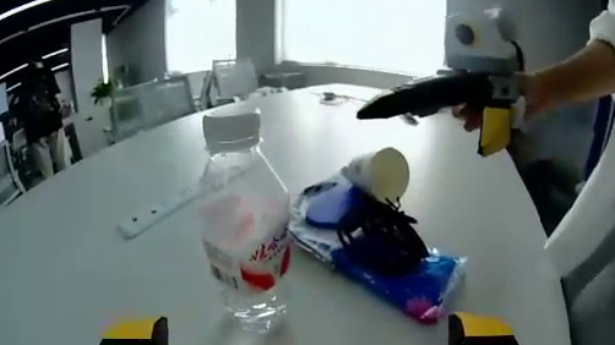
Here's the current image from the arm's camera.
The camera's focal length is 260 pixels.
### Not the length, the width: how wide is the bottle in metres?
0.053 metres.

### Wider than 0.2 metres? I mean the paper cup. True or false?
False.

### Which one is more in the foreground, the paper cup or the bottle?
The bottle.

